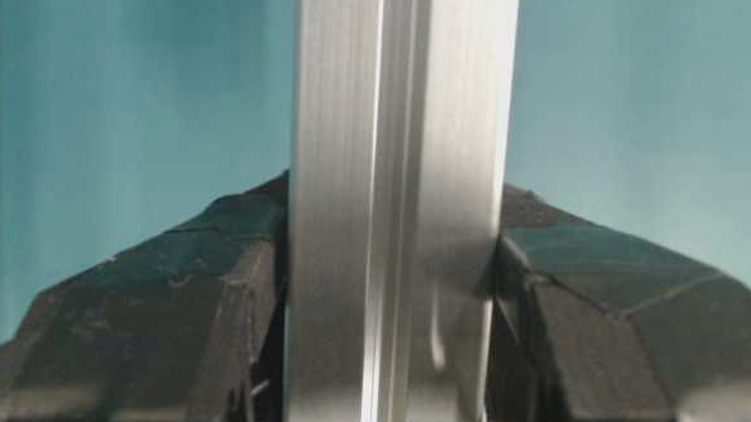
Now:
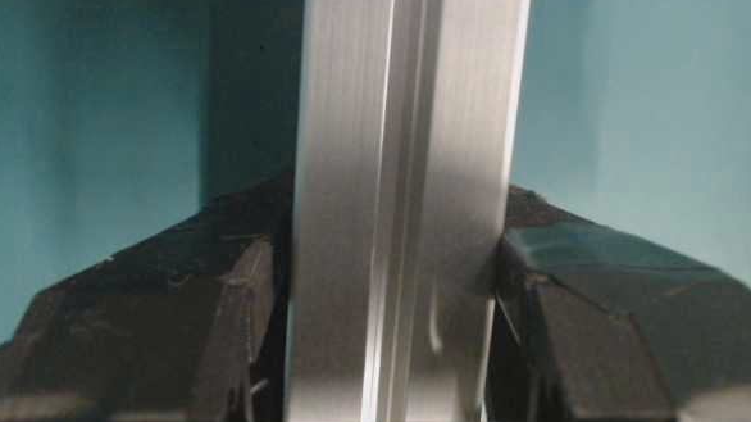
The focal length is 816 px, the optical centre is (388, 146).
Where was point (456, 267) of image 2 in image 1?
moved
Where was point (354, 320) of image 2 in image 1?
moved
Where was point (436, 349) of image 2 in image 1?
moved
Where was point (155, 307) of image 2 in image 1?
on the gripper
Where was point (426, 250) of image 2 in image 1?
moved
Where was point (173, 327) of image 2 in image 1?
on the gripper
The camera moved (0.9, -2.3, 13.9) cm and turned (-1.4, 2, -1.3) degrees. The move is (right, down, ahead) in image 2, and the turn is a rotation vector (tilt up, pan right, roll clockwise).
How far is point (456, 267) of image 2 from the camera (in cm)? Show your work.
In image 1: it moved, so can't triangulate
Depth by eye ≈ 11.3 cm
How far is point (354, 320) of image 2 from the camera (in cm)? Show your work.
In image 1: it moved, so can't triangulate
Depth by eye ≈ 11.4 cm
